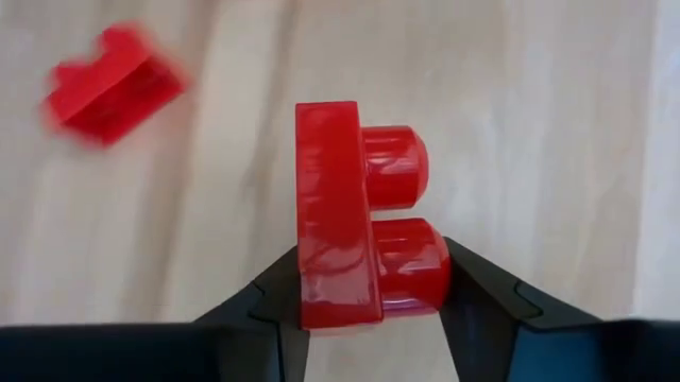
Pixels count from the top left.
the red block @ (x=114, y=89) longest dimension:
6.0 cm
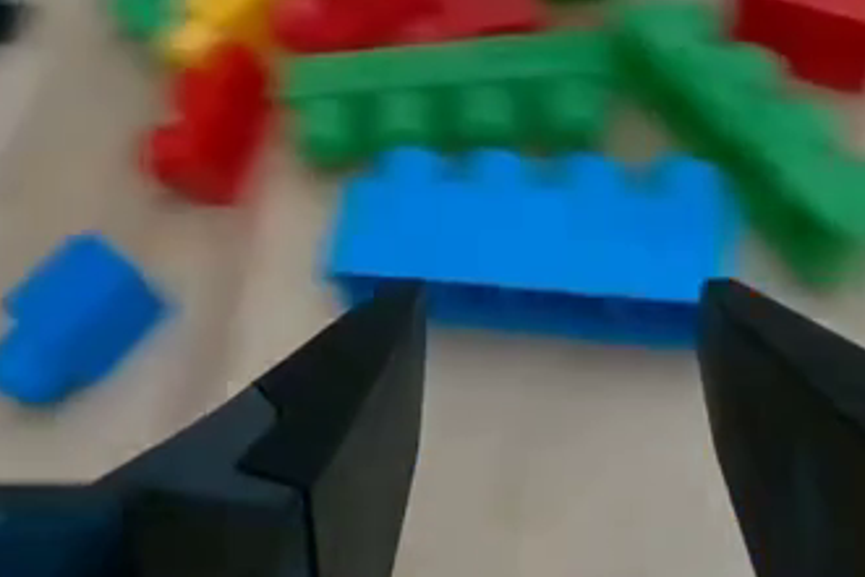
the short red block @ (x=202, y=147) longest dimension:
6.4 cm
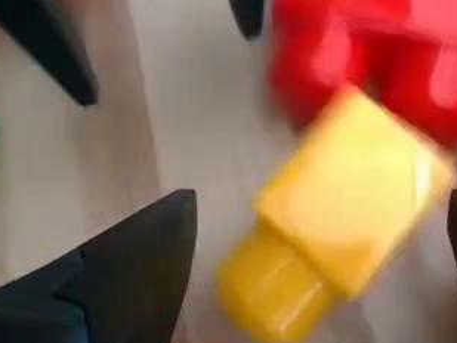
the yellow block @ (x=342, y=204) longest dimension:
5.7 cm
